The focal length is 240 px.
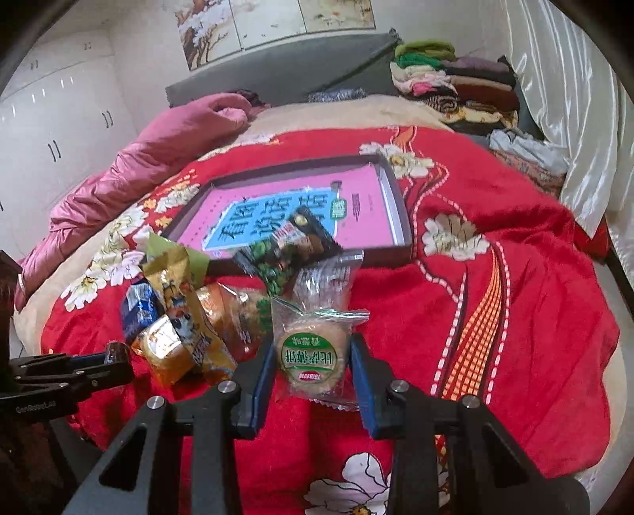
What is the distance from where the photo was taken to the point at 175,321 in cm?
13.6

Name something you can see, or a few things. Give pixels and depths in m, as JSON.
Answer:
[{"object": "headboard", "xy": [277, 75], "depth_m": 1.484}]

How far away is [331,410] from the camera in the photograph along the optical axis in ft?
0.45

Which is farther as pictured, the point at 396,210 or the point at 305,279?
the point at 396,210

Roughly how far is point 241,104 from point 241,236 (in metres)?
1.36

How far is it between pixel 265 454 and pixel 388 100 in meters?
1.63

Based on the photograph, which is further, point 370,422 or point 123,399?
point 123,399

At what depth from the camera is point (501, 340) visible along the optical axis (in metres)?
0.14

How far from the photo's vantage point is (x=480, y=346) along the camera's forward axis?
0.14 m

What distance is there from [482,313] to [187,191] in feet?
1.63

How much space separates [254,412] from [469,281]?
0.611ft

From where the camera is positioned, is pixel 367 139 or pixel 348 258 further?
pixel 367 139

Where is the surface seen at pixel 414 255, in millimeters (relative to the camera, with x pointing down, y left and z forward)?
(-22, -98, 225)

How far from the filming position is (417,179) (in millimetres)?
306

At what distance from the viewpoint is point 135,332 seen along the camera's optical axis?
183 millimetres

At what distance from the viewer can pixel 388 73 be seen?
1.36 metres

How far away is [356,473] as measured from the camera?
4.33 inches

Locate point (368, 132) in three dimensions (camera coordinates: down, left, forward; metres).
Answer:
(-0.365, -0.137, 0.527)
